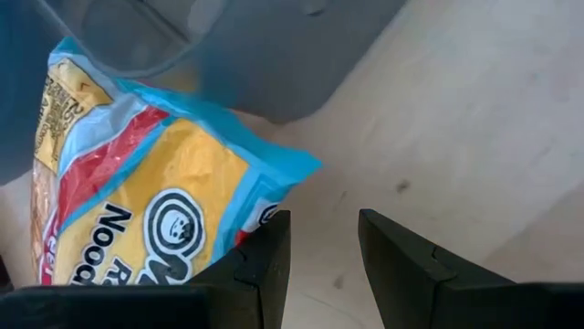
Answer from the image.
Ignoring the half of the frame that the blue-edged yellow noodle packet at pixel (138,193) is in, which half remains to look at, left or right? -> Right
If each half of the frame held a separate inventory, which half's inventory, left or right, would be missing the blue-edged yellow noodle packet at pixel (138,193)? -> Right
